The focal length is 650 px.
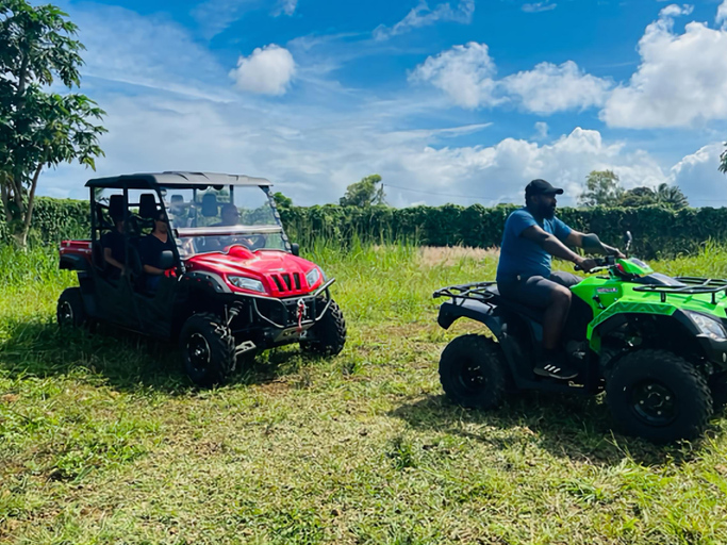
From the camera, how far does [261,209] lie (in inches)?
279

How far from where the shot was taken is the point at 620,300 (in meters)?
4.25

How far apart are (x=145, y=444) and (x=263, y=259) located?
2.37m

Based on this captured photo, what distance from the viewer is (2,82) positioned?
1238 cm

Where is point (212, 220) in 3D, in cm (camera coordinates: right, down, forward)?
(-154, -53, 666)

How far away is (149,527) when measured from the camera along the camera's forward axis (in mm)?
3283

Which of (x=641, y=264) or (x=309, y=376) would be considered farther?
(x=309, y=376)

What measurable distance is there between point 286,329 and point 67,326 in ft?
10.3

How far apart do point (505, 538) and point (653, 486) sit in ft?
3.24

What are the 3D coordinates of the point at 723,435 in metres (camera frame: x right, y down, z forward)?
(2.32, 1.05, 4.24)

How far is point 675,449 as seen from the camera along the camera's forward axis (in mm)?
4025

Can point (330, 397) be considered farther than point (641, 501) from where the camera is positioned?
Yes

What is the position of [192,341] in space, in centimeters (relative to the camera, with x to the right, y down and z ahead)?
(-156, 63, 595)

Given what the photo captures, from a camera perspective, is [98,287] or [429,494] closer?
[429,494]

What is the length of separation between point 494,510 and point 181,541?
156 centimetres

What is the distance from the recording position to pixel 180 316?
6301mm

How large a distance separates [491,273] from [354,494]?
31.6ft

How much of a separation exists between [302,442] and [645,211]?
20.7 metres

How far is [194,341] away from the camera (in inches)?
234

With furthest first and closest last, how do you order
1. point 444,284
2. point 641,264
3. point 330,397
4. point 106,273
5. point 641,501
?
point 444,284 > point 106,273 > point 330,397 > point 641,264 > point 641,501

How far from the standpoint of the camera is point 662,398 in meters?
4.09

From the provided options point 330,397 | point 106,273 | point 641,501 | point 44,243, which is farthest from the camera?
point 44,243

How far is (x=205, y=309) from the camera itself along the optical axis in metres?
6.31
